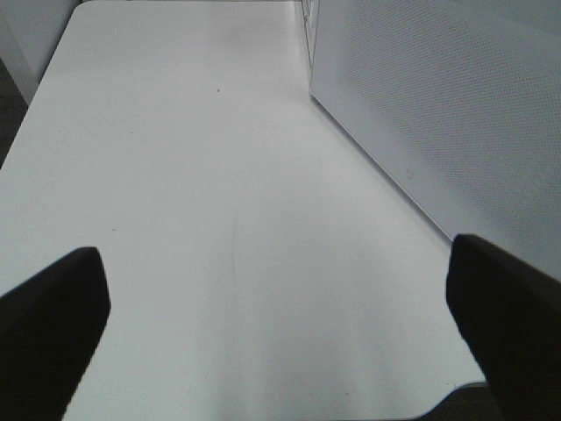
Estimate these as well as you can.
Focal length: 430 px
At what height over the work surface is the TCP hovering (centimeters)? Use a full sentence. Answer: The fingertips are 24.6 cm off the work surface.
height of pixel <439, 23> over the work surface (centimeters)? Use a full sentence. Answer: Measured up from the work surface, pixel <439, 23> is at 18.8 cm.
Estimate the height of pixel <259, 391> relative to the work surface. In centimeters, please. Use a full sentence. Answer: Pixel <259, 391> is 0.0 cm above the work surface.
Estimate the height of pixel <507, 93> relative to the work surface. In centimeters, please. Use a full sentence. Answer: Pixel <507, 93> is 17.4 cm above the work surface.
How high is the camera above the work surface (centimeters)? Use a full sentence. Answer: The lens's height over the work surface is 36.0 cm.
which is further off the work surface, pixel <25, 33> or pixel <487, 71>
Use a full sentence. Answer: Of pixel <25, 33> and pixel <487, 71>, pixel <487, 71> is higher.
